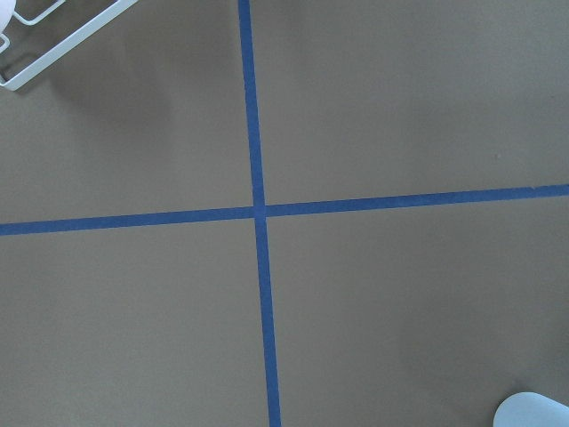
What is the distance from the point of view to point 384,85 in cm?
34.0

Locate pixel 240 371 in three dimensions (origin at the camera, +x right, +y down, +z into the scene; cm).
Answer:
(-3.7, 12.8, 34.2)

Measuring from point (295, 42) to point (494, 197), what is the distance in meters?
0.208

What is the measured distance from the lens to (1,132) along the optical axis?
0.342 m

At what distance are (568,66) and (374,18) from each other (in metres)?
0.165

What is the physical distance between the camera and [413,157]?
0.340m

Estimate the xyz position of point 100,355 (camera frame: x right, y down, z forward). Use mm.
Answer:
(-153, 116, 342)

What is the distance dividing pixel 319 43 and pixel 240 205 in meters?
0.148

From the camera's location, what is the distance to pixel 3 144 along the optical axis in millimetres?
342

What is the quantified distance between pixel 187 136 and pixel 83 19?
0.423 feet

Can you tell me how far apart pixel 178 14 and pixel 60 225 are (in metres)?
0.199

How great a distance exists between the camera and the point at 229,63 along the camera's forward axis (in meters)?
0.341

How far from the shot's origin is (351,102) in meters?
0.340

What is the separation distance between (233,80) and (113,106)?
3.99 inches

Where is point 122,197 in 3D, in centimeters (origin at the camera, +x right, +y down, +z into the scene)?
(-13.4, -1.6, 34.2)

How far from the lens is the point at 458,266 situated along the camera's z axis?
0.340 meters

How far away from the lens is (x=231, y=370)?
342 mm

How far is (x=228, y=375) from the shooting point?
34.2 centimetres
